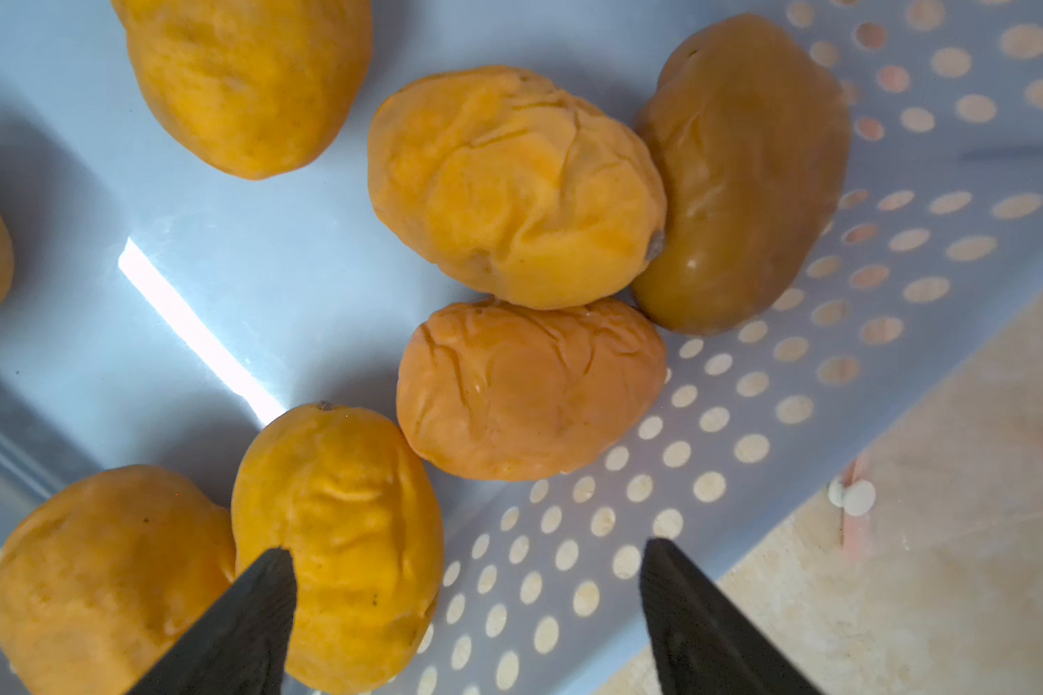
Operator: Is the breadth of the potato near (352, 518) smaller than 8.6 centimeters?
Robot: yes
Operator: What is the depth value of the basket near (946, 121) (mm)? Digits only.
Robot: 127
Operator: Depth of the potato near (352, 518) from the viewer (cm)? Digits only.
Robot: 13.5
